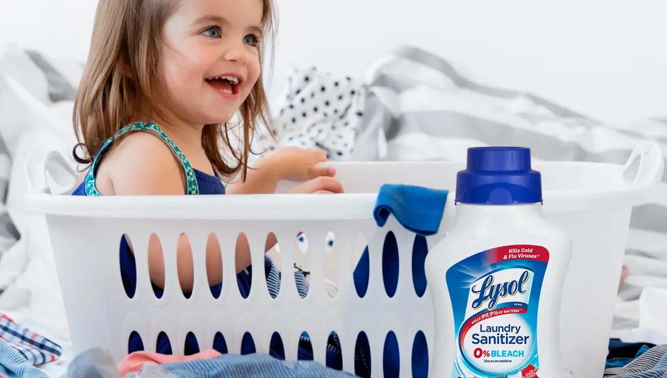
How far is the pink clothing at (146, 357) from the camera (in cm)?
137.8
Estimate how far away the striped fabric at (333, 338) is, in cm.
160.6
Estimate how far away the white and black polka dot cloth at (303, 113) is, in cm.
253.6
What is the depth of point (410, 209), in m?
1.358
